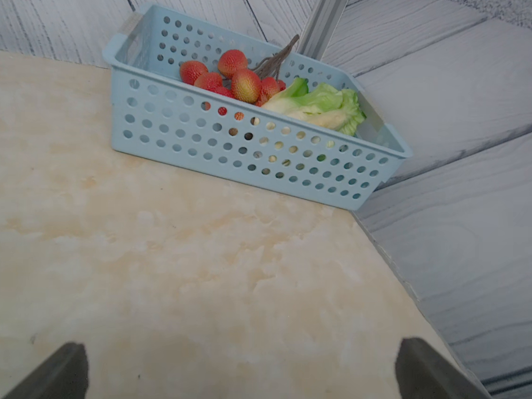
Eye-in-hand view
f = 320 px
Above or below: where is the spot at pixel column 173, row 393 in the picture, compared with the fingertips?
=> Below.
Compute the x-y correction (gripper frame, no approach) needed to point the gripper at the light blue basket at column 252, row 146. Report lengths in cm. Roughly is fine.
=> 1 cm right / 3 cm down.
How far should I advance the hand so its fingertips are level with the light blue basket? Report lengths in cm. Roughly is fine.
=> 20 cm.
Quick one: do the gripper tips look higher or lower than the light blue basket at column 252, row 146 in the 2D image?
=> Lower.
